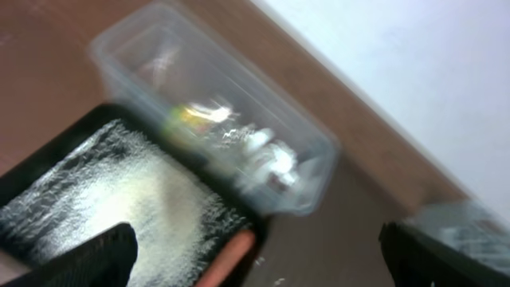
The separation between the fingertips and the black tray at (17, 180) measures two hundred ninety-six millimetres.
